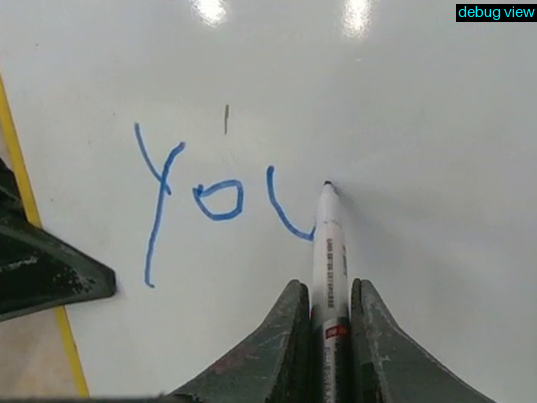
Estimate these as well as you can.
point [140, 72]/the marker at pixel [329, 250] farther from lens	Point [140, 72]
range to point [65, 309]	287 millimeters
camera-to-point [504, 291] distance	193 millimeters
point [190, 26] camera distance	200 millimeters
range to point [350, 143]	194 millimeters
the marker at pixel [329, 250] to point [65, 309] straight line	185 millimeters
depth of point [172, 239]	243 millimeters
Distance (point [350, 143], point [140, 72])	82 millimeters
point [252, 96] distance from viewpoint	201 millimeters
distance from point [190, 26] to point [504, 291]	145 millimeters
